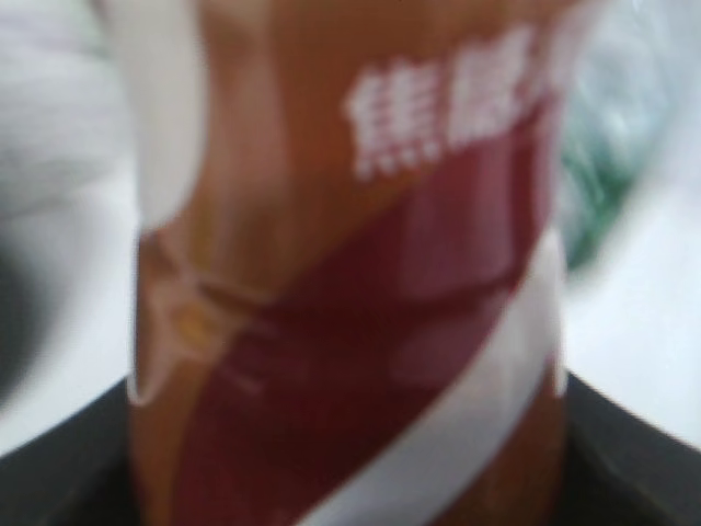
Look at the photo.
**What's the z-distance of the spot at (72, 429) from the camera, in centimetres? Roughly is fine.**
That's 8 cm.

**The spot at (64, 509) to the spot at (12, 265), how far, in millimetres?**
174 mm or so.

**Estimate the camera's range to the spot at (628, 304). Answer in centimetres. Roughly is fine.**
Estimated at 17 cm.

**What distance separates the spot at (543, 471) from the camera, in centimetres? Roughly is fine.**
Estimated at 8 cm.

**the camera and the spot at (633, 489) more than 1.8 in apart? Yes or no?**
yes

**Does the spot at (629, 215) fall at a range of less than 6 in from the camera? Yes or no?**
no

